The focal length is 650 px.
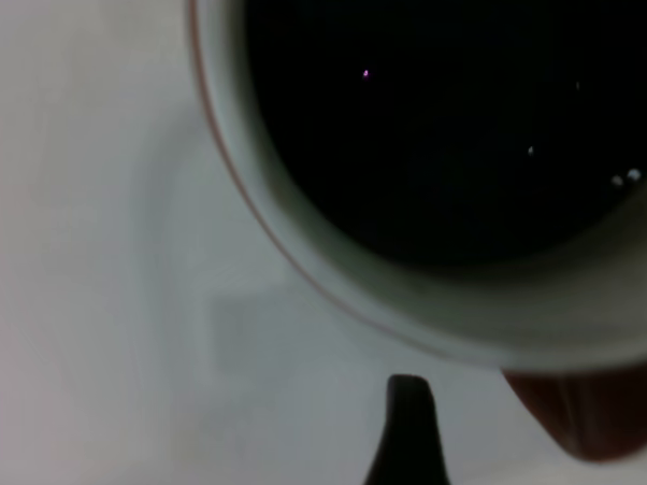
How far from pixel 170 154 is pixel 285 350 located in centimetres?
6.3

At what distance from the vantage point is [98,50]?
6.20 inches

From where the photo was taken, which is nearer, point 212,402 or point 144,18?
point 144,18

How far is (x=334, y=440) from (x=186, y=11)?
0.417 ft

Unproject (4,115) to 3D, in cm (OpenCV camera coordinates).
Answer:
(-7.7, -3.1, 16.0)

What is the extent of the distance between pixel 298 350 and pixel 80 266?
6.4 cm

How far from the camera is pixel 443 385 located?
19.5cm

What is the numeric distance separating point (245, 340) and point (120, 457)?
2.03 inches

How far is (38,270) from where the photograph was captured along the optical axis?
17.3 cm

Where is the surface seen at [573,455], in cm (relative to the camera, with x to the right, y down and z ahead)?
(7.9, 6.8, 21.0)

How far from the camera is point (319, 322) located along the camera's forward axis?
0.185 m

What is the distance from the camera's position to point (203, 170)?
16.9cm

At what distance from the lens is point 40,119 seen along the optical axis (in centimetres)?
16.1

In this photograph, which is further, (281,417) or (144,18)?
(281,417)

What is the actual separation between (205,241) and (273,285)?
0.022 meters

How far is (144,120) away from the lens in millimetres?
163

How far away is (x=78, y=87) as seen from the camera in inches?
6.28

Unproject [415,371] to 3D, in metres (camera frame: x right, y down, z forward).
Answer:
(0.027, 0.038, 0.194)

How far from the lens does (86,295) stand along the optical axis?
17.6 centimetres

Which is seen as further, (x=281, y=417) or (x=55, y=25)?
(x=281, y=417)
